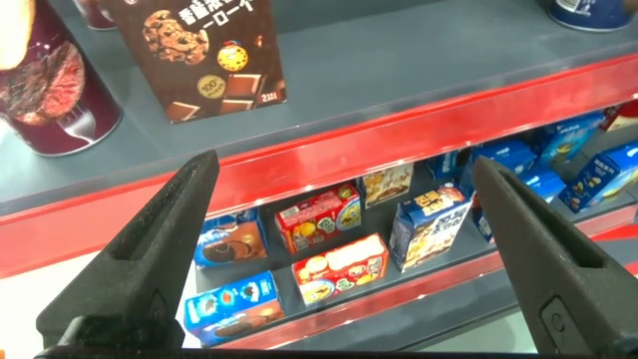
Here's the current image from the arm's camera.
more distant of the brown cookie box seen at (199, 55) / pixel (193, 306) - Pixel (193, 306).
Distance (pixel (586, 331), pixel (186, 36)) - 25 centimetres.
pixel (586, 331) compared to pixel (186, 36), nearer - Pixel (586, 331).
